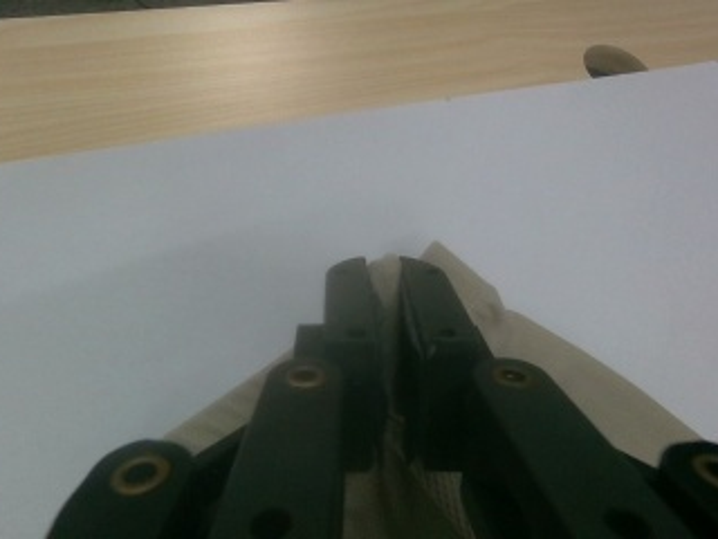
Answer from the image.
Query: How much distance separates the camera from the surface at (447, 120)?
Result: ~0.222 meters
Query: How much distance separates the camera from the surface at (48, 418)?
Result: ~0.130 meters
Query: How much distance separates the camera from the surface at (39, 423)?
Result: ~0.129 meters
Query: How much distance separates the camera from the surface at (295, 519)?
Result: ~0.047 meters
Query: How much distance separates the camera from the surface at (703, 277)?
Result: ~0.218 meters
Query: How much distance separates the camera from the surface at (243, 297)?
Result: ~0.160 meters
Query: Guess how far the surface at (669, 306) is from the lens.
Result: ~0.206 meters
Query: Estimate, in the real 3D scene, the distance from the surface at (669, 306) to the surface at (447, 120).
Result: ~0.122 meters
